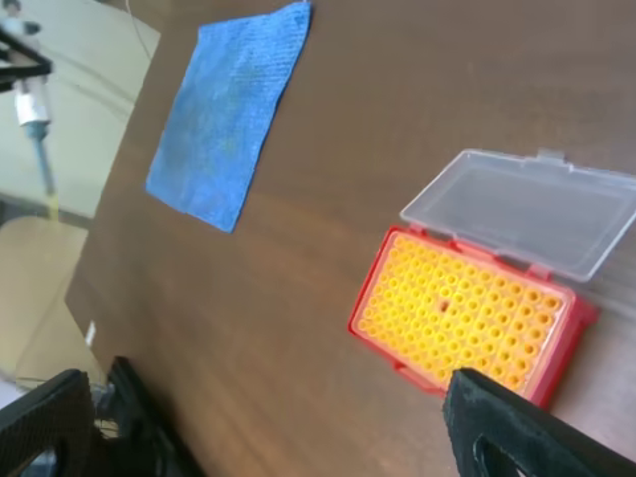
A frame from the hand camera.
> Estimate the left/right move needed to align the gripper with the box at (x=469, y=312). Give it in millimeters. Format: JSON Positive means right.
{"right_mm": 117}
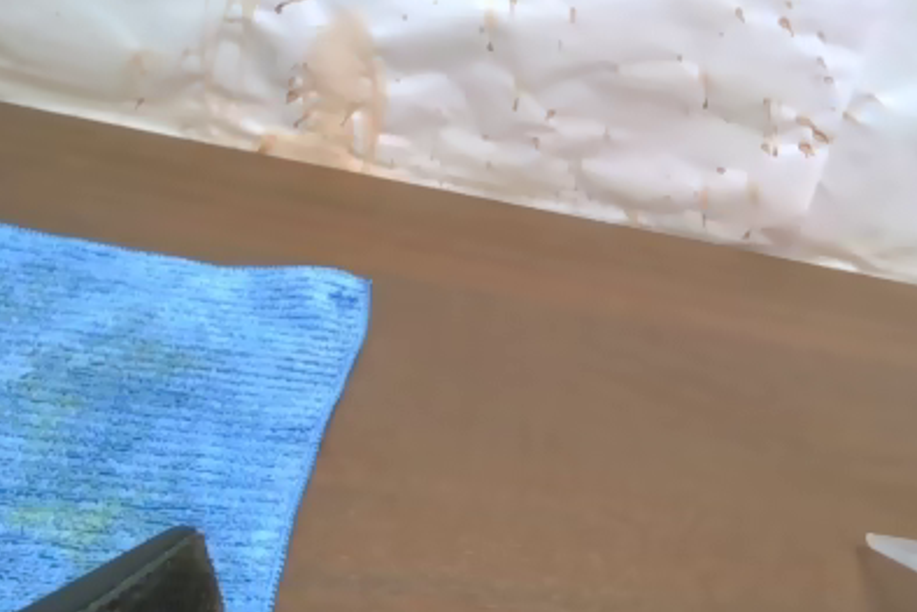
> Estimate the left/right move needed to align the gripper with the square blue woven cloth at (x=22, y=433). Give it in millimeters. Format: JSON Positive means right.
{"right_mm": -232}
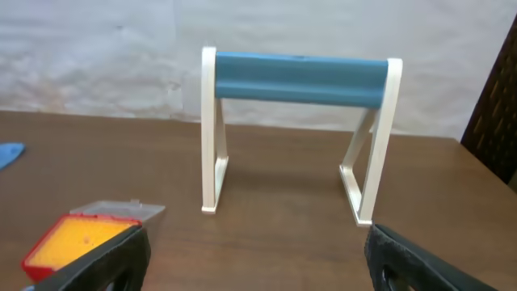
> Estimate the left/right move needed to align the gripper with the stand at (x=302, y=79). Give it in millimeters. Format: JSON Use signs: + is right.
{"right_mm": 64}
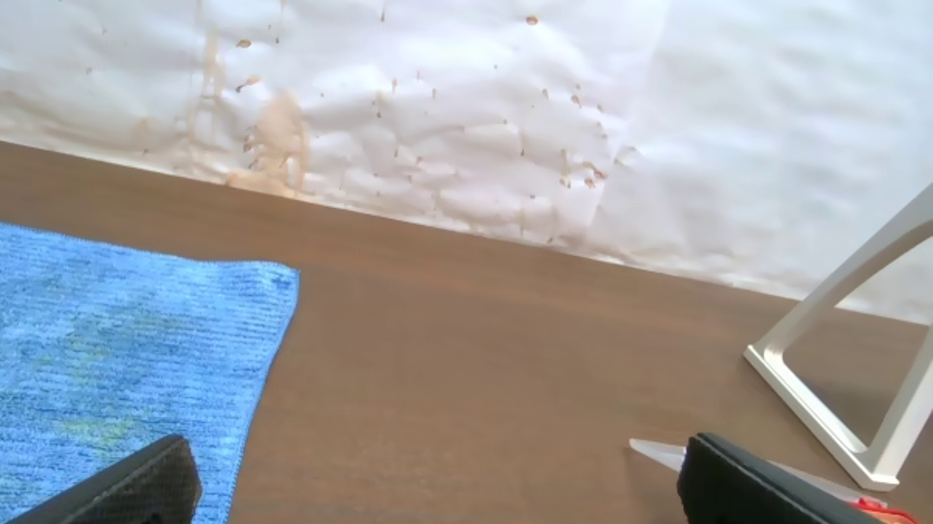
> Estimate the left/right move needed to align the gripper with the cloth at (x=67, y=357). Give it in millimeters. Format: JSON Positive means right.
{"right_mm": -240}
